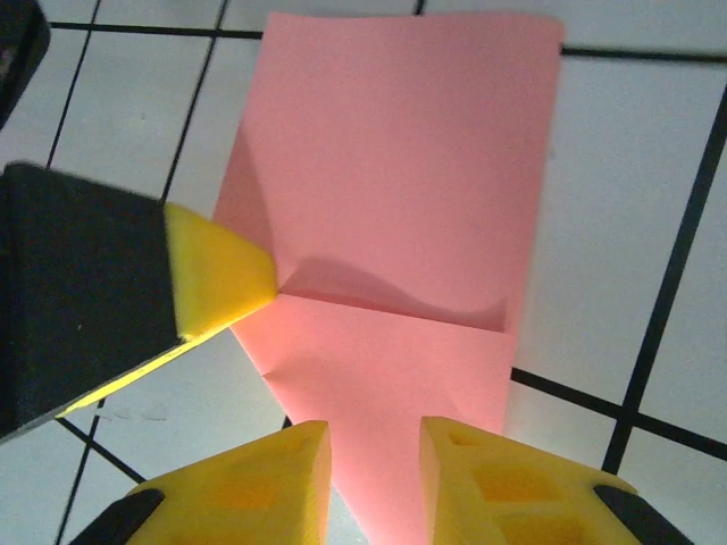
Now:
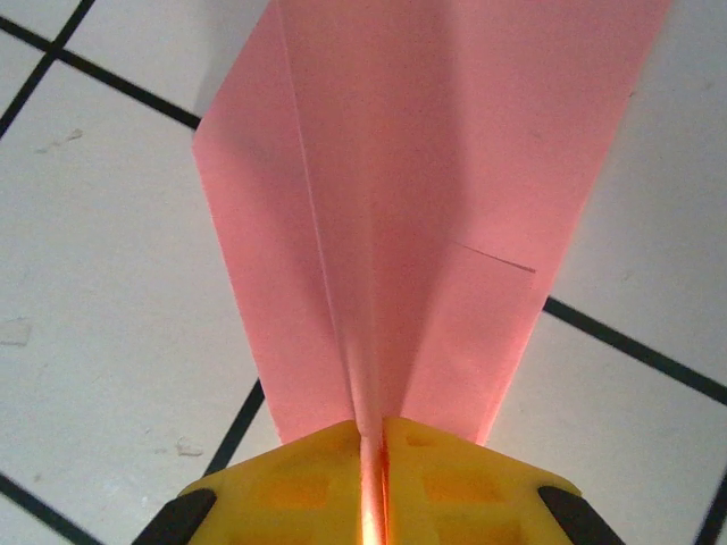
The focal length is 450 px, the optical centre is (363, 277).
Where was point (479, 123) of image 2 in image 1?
[385, 229]
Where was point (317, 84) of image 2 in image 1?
[285, 227]
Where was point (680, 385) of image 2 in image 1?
[560, 400]
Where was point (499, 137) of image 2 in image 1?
[399, 237]
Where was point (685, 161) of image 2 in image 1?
[543, 220]
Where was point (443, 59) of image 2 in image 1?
[356, 189]
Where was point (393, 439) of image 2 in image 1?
on the gripper
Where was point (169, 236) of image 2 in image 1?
[224, 342]
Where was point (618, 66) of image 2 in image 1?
[479, 158]
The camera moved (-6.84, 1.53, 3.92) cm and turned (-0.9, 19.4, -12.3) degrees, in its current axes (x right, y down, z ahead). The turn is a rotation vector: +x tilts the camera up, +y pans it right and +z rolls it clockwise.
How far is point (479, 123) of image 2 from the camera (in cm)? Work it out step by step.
Match in image 1: (385, 229)
Lens distortion: small
Without the rotation = (385, 229) rotated by (0.9, -19.4, 12.3) degrees = (241, 209)
Shift in x = 241 - 479 = -238 px
Pixels from centre = 241 - 363 = -122 px
Depth = (focal length · move right - pixels from centre · move ahead) / shift = (450 · (-6.84) - (-122) · 3.92) / (-238) = (-3078 - (-478.24)) / (-238) = -2599.76 / (-238) = 10.9 cm
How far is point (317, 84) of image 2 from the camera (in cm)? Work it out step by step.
Match in image 1: (285, 227)
Lens distortion: small
Without the rotation = (285, 227) rotated by (0.9, -19.4, 12.3) degrees = (128, 178)
Shift in x = 128 - 317 = -189 px
Pixels from centre = 128 - 363 = -235 px
Depth = (focal length · move right - pixels from centre · move ahead) / shift = (450 · (-6.84) - (-235) · 3.92) / (-189) = (-3078 - (-921.2)) / (-189) = -2156.8 / (-189) = 11.4 cm
